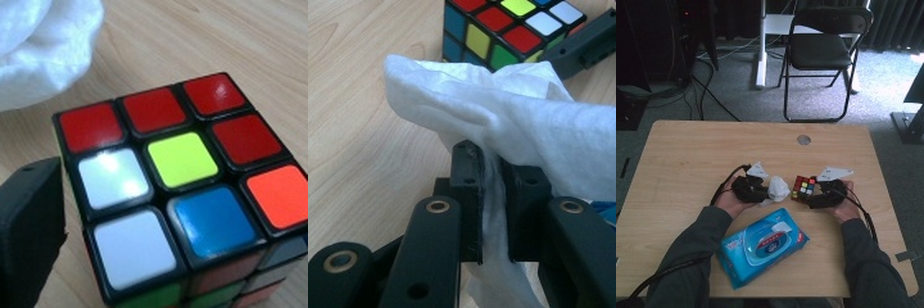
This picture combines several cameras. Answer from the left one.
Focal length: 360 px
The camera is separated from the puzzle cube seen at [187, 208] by 2.9 inches.
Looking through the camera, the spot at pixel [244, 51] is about 8.4 inches away.
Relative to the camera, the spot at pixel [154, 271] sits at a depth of 2.6 inches.
